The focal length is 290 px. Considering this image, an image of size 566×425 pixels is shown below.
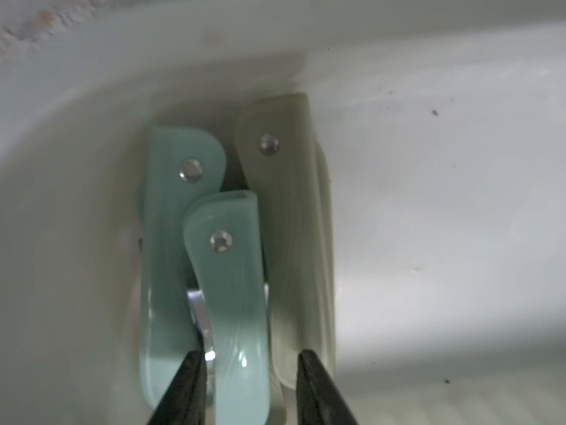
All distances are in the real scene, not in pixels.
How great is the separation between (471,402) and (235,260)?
6.14 inches

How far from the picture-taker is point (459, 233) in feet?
0.411

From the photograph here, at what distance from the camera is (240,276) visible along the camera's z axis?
0.285 feet

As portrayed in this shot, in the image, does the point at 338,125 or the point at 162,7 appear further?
the point at 338,125

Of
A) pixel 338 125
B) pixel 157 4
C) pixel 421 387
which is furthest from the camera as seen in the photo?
pixel 421 387

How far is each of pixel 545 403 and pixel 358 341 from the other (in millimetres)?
117

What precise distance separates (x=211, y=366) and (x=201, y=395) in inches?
0.52

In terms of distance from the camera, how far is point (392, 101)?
101 mm

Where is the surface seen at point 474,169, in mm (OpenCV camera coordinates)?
(69, -15, 115)

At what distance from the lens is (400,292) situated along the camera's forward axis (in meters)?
0.131

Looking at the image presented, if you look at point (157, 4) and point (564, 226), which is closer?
point (157, 4)

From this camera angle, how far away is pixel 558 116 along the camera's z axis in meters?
0.113

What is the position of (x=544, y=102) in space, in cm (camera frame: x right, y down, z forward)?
(8.9, -3.6, 11.0)

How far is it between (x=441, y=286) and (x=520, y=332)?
0.054 metres

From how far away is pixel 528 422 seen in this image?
0.170m

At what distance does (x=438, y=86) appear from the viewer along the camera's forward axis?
0.333 ft

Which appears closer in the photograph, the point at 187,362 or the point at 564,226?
the point at 187,362

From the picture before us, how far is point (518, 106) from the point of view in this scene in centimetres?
10.9

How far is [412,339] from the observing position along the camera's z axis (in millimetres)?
143

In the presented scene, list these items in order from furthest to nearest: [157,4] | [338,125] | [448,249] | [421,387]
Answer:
[421,387]
[448,249]
[338,125]
[157,4]

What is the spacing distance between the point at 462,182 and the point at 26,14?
153 mm

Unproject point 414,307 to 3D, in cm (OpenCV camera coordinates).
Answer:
(5.6, 3.8, 13.6)
